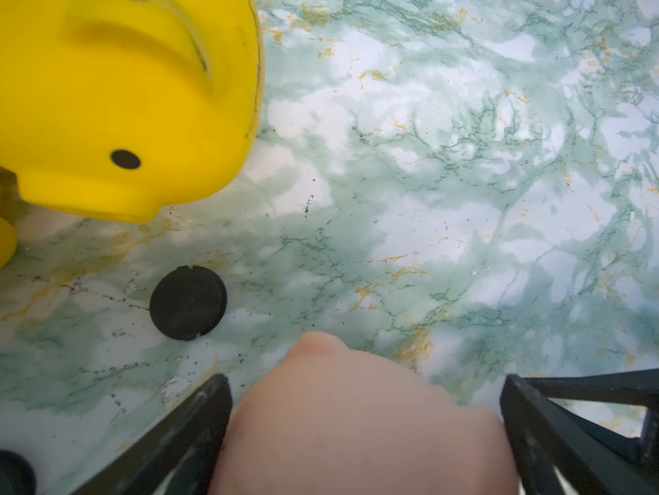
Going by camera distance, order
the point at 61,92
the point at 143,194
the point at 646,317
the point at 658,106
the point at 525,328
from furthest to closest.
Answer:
the point at 658,106 > the point at 646,317 > the point at 525,328 > the point at 143,194 > the point at 61,92

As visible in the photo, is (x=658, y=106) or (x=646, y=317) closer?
(x=646, y=317)

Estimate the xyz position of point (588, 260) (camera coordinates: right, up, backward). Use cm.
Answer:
(22.5, -1.1, -21.7)

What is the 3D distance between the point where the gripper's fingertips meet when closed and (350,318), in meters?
0.08

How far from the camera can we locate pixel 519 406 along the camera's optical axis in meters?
0.08

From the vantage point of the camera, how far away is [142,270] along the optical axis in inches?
6.16

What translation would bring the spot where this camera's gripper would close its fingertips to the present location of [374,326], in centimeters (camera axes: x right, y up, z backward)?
(1.9, 0.0, -7.8)

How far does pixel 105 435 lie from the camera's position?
0.14 metres

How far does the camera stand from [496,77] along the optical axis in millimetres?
227

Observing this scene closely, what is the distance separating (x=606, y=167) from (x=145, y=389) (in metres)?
0.40

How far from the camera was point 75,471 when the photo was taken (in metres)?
0.14

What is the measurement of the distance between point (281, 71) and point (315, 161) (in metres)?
0.06

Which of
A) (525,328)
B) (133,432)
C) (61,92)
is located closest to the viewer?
(61,92)

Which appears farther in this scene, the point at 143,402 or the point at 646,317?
the point at 646,317

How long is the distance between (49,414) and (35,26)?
14.8 cm

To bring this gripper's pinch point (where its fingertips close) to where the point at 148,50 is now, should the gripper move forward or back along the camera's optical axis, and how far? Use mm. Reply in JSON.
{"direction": "back", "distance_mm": 24}

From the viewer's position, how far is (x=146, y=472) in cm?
7.1

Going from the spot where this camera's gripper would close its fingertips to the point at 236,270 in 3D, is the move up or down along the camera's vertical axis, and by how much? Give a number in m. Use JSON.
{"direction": "up", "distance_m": 0.034}

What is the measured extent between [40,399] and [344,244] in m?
0.16

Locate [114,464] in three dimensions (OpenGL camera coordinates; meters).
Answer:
(-0.046, -0.044, -0.068)

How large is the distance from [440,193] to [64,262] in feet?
0.73

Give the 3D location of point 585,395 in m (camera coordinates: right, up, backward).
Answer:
(0.140, -0.076, -0.140)

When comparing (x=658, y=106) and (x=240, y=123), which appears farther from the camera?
(x=658, y=106)

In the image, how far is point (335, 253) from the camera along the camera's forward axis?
0.18m

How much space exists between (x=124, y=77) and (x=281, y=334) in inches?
4.99

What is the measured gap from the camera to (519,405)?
0.08 metres

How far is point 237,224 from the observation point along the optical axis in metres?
0.17
